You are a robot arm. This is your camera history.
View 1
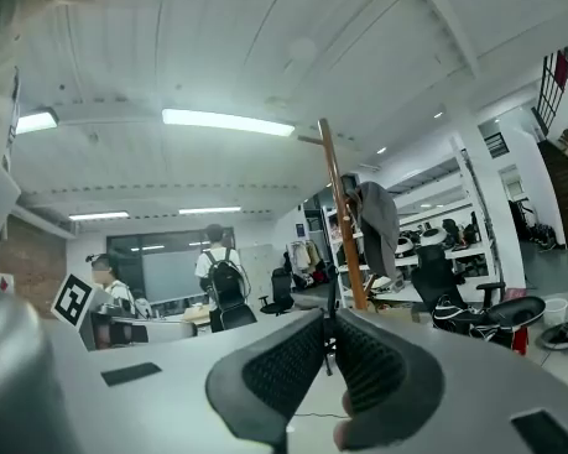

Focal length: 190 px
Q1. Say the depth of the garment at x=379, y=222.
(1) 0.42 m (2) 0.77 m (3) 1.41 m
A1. 1

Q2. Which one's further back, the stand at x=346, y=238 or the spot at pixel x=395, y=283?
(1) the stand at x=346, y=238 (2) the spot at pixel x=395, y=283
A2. 2

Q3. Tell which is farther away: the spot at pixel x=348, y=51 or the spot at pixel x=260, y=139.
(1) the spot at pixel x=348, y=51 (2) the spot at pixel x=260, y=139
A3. 2

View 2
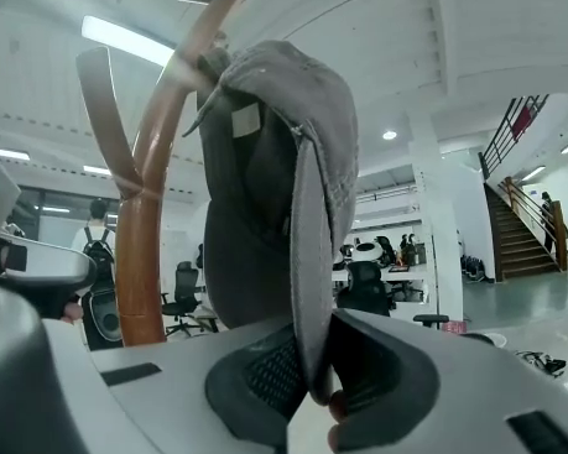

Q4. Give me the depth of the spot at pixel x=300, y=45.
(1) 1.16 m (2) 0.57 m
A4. 1

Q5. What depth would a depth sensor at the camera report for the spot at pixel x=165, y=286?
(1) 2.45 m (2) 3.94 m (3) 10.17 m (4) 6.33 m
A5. 2

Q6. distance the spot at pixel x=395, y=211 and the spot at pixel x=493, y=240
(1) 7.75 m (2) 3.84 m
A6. 2

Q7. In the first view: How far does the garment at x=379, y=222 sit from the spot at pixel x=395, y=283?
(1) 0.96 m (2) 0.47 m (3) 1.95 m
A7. 3

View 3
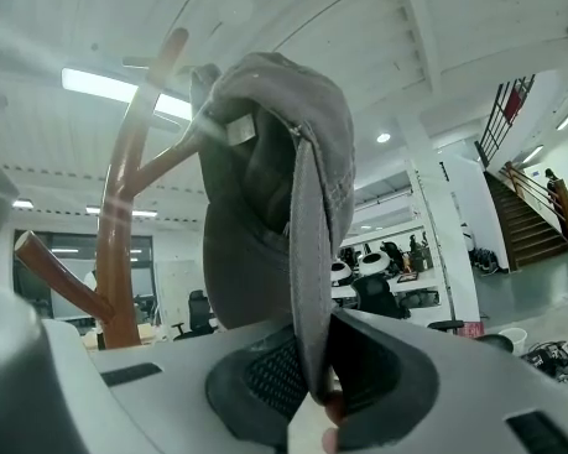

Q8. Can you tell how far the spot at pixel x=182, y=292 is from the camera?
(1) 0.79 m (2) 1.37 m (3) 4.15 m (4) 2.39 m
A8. 3

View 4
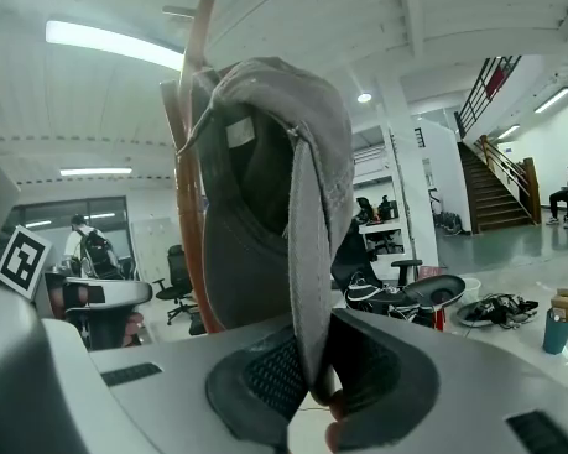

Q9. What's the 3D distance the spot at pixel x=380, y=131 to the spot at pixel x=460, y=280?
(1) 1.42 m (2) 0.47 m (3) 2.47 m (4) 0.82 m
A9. 1

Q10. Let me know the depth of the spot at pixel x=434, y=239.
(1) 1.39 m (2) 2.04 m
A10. 1

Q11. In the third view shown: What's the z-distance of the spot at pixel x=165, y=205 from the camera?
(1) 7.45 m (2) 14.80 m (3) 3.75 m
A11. 3

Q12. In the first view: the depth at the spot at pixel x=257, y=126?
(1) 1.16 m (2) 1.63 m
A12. 2

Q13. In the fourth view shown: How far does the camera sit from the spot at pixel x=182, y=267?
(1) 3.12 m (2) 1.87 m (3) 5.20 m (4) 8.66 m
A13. 1

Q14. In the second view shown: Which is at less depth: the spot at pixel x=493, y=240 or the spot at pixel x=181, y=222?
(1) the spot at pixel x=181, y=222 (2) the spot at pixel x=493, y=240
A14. 2

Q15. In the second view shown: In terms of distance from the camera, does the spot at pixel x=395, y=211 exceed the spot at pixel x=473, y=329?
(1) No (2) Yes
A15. 2

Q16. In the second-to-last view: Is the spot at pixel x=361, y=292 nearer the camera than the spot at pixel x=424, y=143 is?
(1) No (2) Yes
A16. 2

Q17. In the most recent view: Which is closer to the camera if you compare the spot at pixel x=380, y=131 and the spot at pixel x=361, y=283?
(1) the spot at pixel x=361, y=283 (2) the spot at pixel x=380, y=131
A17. 1

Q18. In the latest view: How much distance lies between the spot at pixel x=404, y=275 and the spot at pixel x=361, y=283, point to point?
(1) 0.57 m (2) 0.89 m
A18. 1

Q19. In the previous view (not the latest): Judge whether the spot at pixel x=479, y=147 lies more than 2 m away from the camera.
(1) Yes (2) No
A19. 1

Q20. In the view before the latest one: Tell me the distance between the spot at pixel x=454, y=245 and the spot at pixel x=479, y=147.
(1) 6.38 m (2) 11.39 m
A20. 1

